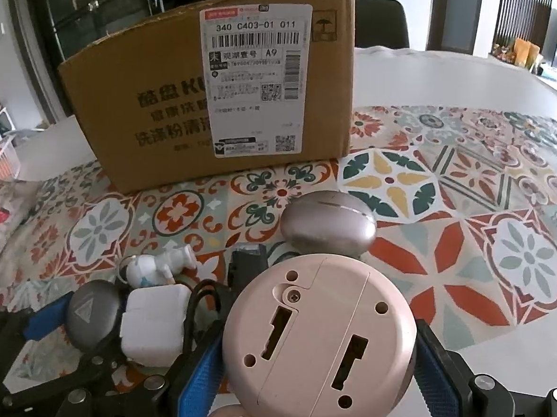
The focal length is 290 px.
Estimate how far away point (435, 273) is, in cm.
18.5
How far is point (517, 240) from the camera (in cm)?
19.9
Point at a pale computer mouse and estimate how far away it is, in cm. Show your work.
Location: (320, 221)
Edge pixels: (281, 219), (376, 226)
Size in the image = √((376 − 281)² + (226 − 219)²) = 95 px
Physical size ≈ 6.1 cm
Depth = focal length × physical size ÷ size in the image = 290 × 6.1 ÷ 95 = 18.6 cm
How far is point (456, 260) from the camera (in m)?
0.190
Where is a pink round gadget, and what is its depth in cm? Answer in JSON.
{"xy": [318, 341], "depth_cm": 9.1}
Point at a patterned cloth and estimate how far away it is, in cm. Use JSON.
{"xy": [504, 215], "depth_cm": 21.5}
